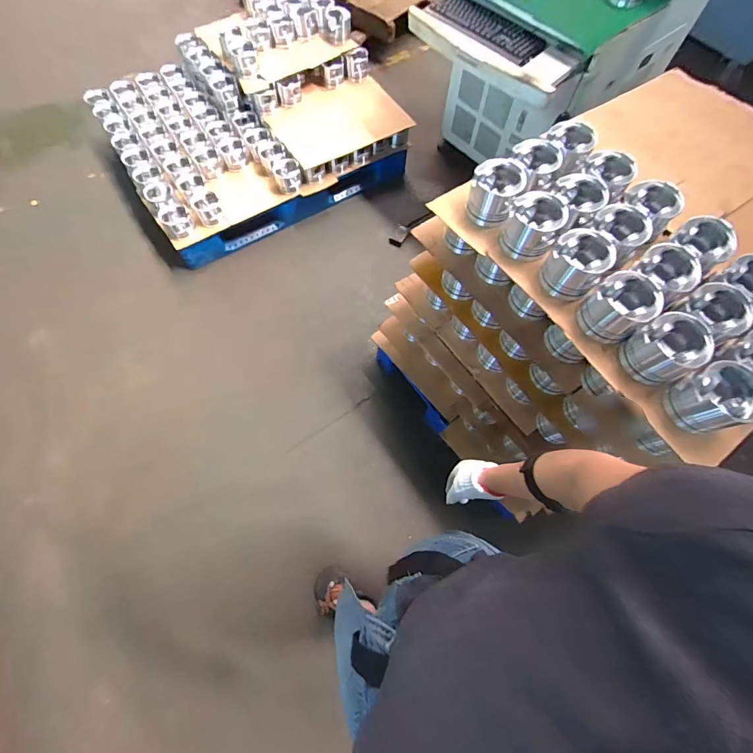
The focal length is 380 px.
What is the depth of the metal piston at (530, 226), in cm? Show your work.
Endpoints: (552, 193), (515, 260)
Real span ≈ 16.7 cm
Apparent span = √((552 − 515)² + (260 − 193)²) = 77 px
Depth = focal length × real span / apparent span = 380 × 16.7 / 77 = 82.4 cm
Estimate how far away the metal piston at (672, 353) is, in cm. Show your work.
Endpoints: (627, 374), (708, 326)
Real span ≈ 17.7 cm
Apparent span = √((708 − 627)² + (374 − 326)²) = 94 px
Depth = focal length × real span / apparent span = 380 × 17.7 / 94 = 71.6 cm
